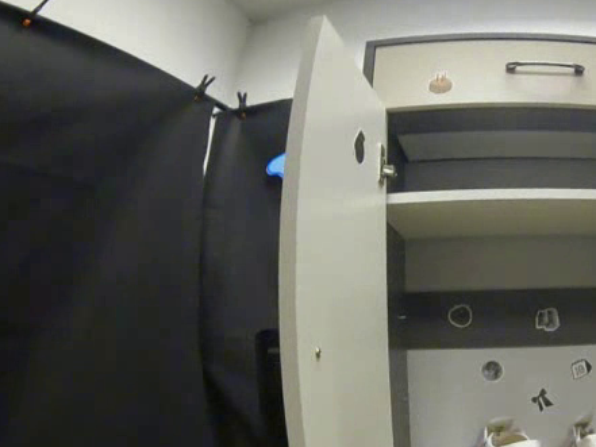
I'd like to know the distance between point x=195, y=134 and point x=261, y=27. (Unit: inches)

Roughly 41.3 in

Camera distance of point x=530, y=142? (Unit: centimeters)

Roughly 64.5 cm

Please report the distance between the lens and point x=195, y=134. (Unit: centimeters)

Roughly 118.1 cm

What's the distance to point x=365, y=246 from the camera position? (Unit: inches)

Roughly 18.2 in

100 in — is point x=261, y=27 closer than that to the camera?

Yes

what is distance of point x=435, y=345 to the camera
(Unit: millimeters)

Roughly 721 mm

